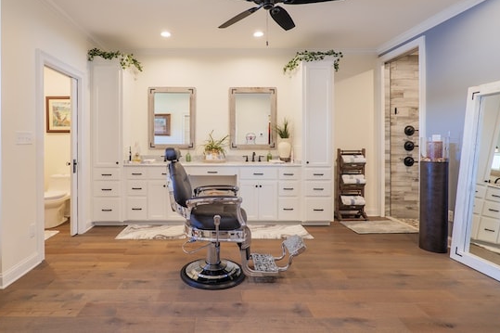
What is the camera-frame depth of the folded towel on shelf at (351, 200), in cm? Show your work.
Edge pixels: (341, 200), (365, 200)
True size across the line of sight ~ 35.9 cm
Apparent size = 365 - 341 = 24 px
Focal length ~ 260 px
Distance from the camera = focal length * true size / apparent size = 260 * 35.9 / 24 = 388.9 cm
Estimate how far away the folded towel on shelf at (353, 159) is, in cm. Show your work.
Edge pixels: (342, 159), (365, 159)
True size across the line of sight ~ 35.6 cm
Apparent size = 365 - 342 = 23 px
Distance from the camera = focal length * true size / apparent size = 260 * 35.6 / 23 = 402.4 cm
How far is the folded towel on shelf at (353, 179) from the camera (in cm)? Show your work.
Edge pixels: (341, 179), (365, 179)
True size across the line of sight ~ 34.7 cm
Apparent size = 365 - 341 = 24 px
Distance from the camera = focal length * true size / apparent size = 260 * 34.7 / 24 = 375.9 cm
